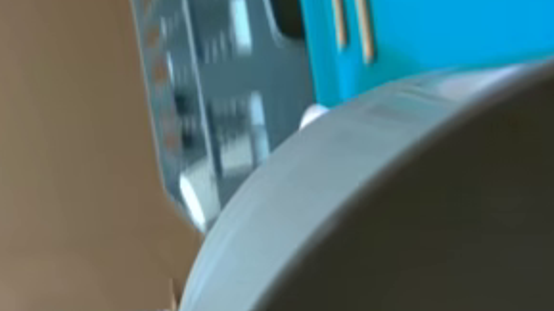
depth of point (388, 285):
125 millimetres
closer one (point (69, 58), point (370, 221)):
Point (370, 221)
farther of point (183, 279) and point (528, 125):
Point (183, 279)
